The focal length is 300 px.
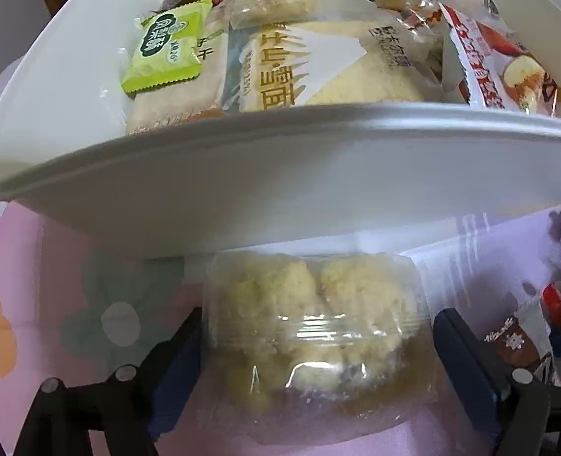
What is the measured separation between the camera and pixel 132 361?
0.369 ft

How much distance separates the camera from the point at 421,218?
125 mm

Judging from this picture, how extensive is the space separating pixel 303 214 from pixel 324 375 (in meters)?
0.051

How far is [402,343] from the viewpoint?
0.091 metres

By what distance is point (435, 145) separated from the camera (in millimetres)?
59

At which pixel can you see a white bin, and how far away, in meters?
(323, 173), 0.069 meters

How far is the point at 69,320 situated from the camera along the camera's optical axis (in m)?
0.118

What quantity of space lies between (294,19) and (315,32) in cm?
2.2

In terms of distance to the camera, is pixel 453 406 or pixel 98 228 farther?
pixel 453 406

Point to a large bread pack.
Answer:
[318, 65]

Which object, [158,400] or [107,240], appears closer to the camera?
[158,400]

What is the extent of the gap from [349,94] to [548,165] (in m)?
0.087

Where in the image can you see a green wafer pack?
(166,48)

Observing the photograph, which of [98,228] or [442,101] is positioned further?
[442,101]

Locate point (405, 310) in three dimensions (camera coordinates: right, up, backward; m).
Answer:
(0.043, -0.029, -0.097)

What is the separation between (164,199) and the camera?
0.227 ft

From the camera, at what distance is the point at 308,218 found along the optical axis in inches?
3.97

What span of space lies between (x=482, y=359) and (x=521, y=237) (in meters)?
0.105

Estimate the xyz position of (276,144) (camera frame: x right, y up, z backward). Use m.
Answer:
(-0.001, 0.015, -0.053)

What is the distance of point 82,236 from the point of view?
133mm

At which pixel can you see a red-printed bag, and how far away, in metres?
(495, 65), 0.098 metres
